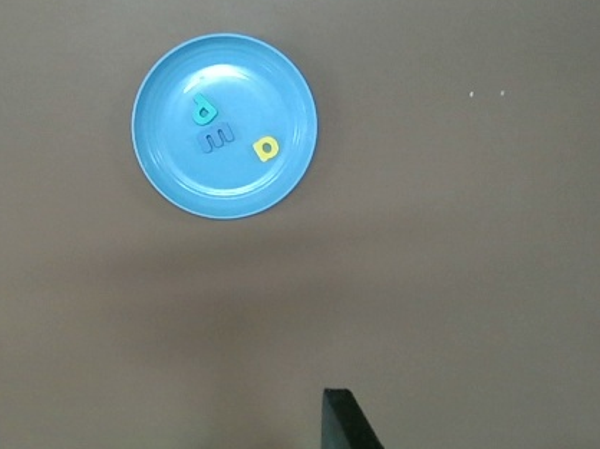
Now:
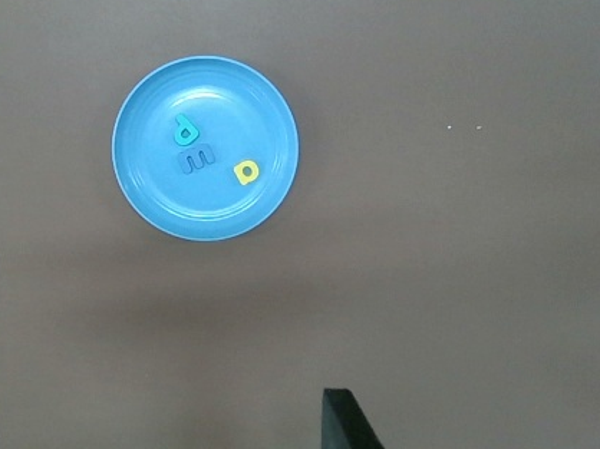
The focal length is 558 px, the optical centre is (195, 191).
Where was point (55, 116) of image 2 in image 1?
[75, 102]
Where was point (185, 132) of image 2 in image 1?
[204, 111]
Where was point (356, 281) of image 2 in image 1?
[382, 256]
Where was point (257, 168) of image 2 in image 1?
[277, 144]
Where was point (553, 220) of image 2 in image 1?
[585, 186]
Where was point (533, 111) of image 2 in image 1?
[559, 74]
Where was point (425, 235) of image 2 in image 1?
[451, 207]
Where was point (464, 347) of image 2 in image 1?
[496, 320]
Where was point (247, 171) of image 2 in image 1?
[267, 147]
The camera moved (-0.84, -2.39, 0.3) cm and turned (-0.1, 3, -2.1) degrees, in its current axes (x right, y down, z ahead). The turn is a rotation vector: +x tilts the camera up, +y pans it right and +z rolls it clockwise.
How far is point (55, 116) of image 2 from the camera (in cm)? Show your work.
In image 1: (75, 102)
Lens distortion: small
Without the rotation = (75, 102) rotated by (0.1, -3, 2.1) degrees = (47, 95)
Shift in y = 95 − 116 = -21 px
Pixels from centre = 95 − 191 = -96 px
Depth = (focal length × move down − pixels from centre × move ahead) / shift = (558 × (-2.39) − (-96) × 0.3) / (-21) = (-1333.62 − (-28.8)) / (-21) = -1304.82 / (-21) = 62.1 cm
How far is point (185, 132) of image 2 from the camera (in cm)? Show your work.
In image 1: (204, 111)
Lens distortion: small
Without the rotation = (204, 111) rotated by (0.1, -3, 2.1) degrees = (178, 110)
Shift in y = 110 − 132 = -22 px
Pixels from centre = 110 − 191 = -81 px
Depth = (focal length × move down − pixels from centre × move ahead) / shift = (558 × (-2.39) − (-81) × 0.3) / (-22) = (-1333.62 − (-24.3)) / (-22) = -1309.32 / (-22) = 59.5 cm
